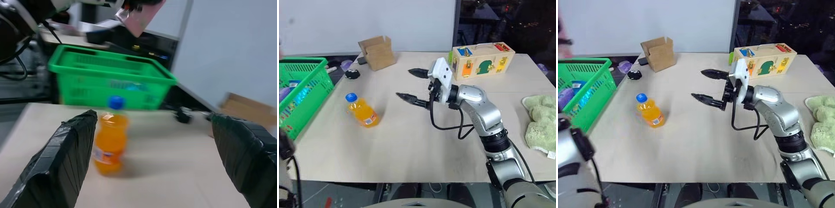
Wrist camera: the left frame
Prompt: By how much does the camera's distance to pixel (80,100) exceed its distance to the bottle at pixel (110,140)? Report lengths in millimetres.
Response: 244 mm

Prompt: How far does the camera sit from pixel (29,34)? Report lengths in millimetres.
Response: 273 mm

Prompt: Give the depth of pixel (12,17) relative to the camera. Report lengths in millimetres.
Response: 249 mm

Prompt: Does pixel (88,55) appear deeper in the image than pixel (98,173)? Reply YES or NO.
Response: YES

